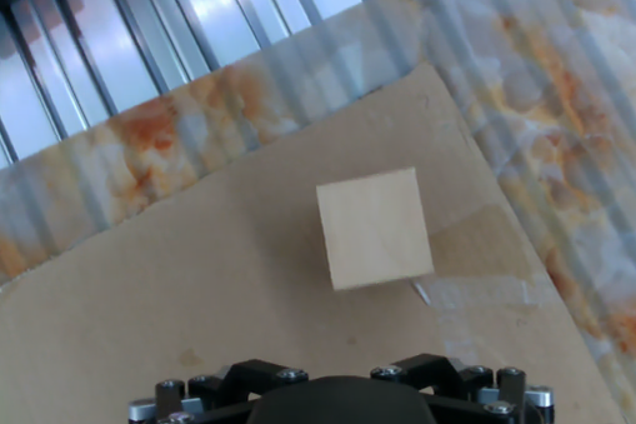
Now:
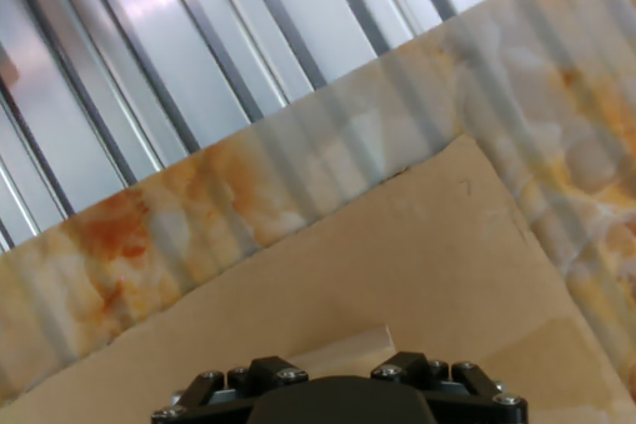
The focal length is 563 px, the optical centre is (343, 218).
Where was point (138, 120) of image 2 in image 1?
[172, 43]
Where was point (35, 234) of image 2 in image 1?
[85, 128]
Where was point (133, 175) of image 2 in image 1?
[166, 86]
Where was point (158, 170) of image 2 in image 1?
[186, 82]
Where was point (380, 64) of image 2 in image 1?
[364, 7]
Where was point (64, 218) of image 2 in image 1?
[109, 116]
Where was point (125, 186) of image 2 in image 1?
[160, 94]
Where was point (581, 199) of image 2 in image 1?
[513, 116]
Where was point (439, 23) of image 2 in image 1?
out of view
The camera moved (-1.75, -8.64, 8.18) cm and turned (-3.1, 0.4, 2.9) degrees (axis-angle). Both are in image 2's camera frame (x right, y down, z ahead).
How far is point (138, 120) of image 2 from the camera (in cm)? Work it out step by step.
In image 1: (172, 43)
Lens distortion: small
With the camera's turn undone = (172, 43) rotated by (3.1, -0.4, -2.9) degrees = (155, 18)
Disparity in y = 18 - 120 = -102 px
Pixels from centre = 18 - 218 = -200 px
Depth = (focal length * move down - pixels from centre * move ahead) / disparity = (563 * (-8.64) - (-200) * 8.18) / (-102) = (-4864.32 - (-1636)) / (-102) = -3228.32 / (-102) = 31.7 cm
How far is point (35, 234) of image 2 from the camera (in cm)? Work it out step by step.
In image 1: (85, 128)
Lens distortion: small
With the camera's turn undone = (85, 128) rotated by (3.1, -0.4, -2.9) degrees = (73, 110)
Disparity in y = 110 - 234 = -124 px
Pixels from centre = 110 - 218 = -108 px
Depth = (focal length * move down - pixels from centre * move ahead) / disparity = (563 * (-8.64) - (-108) * 8.18) / (-124) = (-4864.32 - (-883.44)) / (-124) = -3980.88 / (-124) = 32.1 cm
